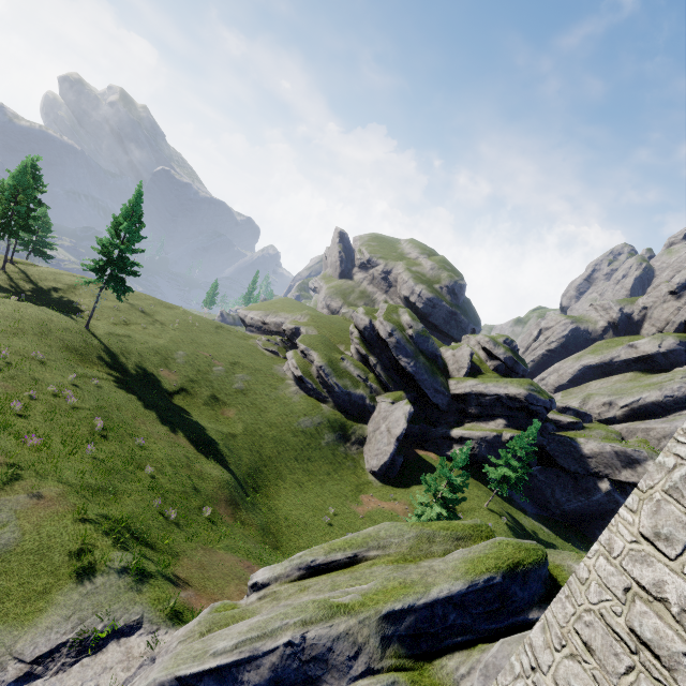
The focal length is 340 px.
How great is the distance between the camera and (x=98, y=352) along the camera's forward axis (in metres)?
32.4

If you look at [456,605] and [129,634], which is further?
[129,634]

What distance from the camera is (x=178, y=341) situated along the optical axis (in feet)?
144

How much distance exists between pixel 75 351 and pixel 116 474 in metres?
17.6

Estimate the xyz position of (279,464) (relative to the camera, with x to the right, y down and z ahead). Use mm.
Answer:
(-6409, 12226, 34469)

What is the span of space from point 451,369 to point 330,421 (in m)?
19.5

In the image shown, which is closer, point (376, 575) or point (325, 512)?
point (376, 575)

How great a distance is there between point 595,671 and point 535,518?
43.5 m

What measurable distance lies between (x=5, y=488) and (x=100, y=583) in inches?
236

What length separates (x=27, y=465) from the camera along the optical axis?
15469mm

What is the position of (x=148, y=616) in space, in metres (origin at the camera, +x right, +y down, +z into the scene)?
(-6.54, 9.21, 11.54)

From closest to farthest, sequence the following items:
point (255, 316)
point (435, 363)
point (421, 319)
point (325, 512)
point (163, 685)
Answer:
point (163, 685) → point (325, 512) → point (435, 363) → point (255, 316) → point (421, 319)

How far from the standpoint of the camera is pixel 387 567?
878 cm

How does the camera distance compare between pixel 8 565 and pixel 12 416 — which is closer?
pixel 8 565

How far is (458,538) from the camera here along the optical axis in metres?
9.42

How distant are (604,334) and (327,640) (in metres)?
86.7

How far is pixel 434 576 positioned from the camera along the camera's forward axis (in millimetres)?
7953

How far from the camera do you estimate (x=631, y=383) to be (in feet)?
169

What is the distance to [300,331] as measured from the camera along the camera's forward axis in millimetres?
57625

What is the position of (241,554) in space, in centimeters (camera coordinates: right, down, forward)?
(-593, 1240, 2009)

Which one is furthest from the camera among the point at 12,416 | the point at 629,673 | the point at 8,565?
the point at 12,416

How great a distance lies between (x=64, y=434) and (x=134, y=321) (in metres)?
28.1

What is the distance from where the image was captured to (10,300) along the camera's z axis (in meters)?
32.3
